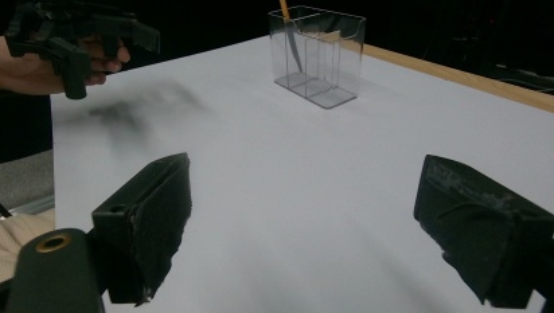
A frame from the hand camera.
**Say the depth of the spot at pixel column 235, row 169.
(a) 29 centimetres (b) 17 centimetres**
a

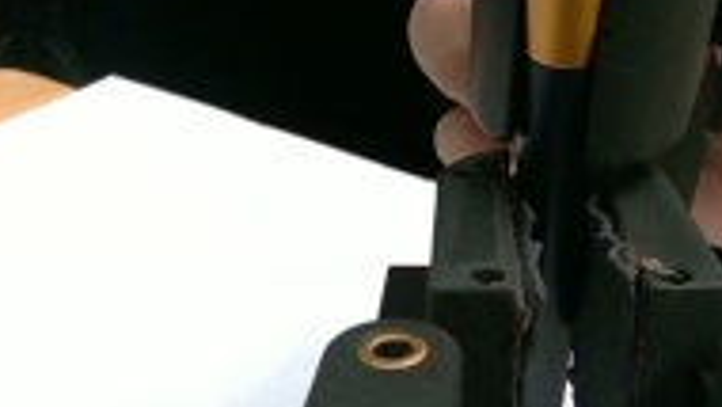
**Say the depth of the spot at pixel column 241, row 85.
(a) 221 centimetres (b) 133 centimetres (c) 80 centimetres (d) 368 centimetres**
b

